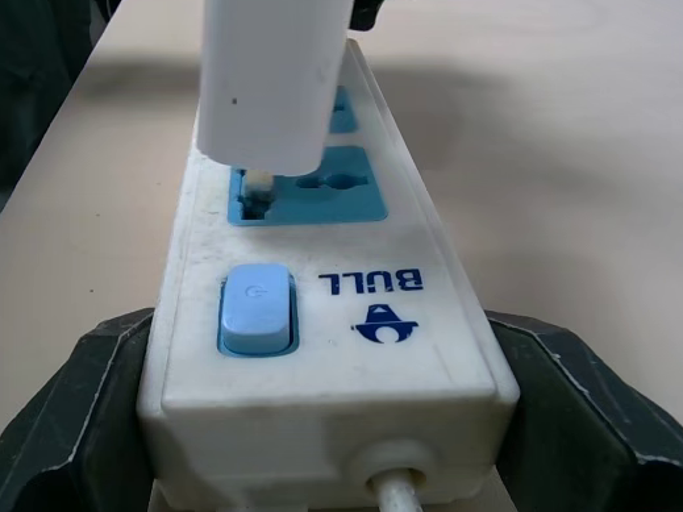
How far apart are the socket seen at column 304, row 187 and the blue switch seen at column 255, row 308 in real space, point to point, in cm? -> 4 cm
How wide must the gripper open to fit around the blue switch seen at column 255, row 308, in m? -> 0.01 m
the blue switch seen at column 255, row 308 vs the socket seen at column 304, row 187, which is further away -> the socket
